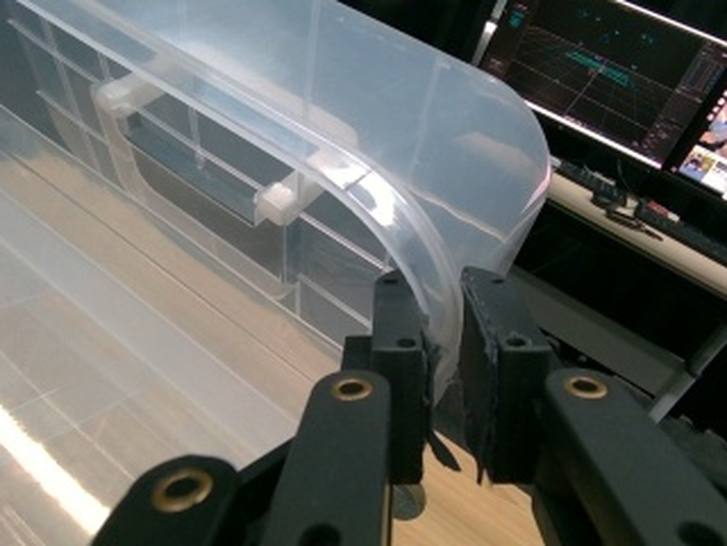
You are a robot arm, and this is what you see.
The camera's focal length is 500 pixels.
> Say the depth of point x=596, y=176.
1.39m.
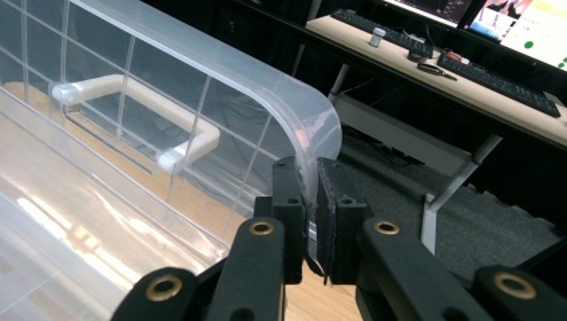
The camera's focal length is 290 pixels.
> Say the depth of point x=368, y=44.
1.02m.
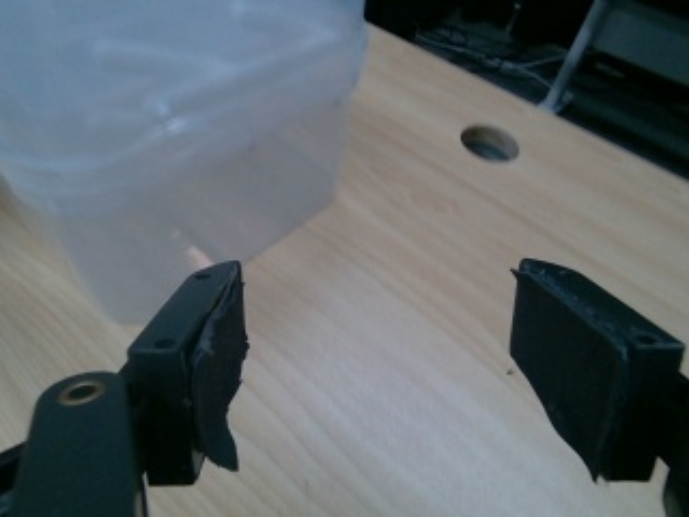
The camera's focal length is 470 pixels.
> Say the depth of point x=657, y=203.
0.36m.
